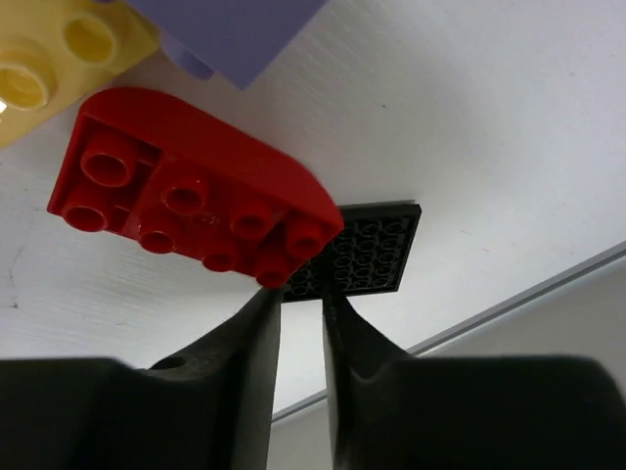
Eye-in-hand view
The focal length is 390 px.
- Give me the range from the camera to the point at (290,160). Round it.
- ~11 centimetres
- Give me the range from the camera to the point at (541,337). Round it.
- ~23 centimetres
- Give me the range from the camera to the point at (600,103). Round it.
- ~11 centimetres
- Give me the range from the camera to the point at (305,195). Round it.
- ~10 centimetres
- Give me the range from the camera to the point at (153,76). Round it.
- ~9 centimetres
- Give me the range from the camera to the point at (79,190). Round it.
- ~9 centimetres
